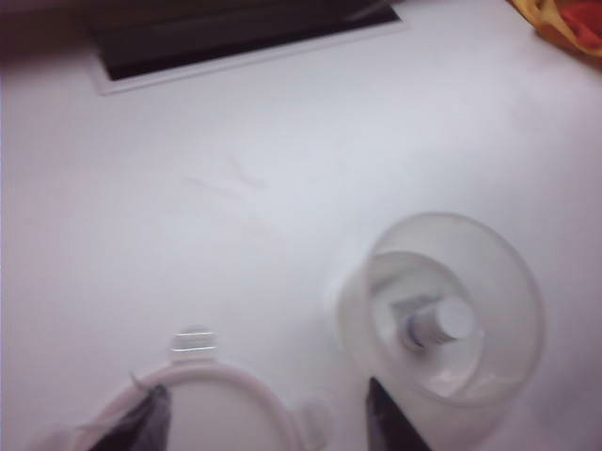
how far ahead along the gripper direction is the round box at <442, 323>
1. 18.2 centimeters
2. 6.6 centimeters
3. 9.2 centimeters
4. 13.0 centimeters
1
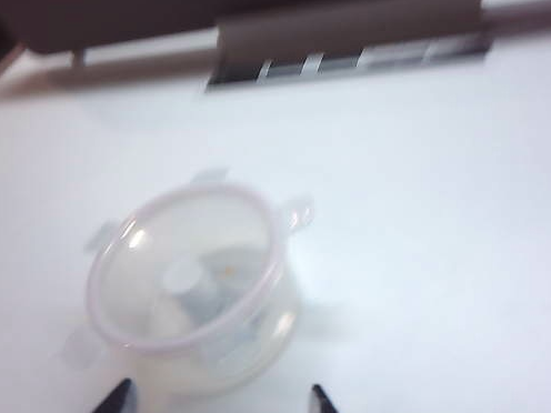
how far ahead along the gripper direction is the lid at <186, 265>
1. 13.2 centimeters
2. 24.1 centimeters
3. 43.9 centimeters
2
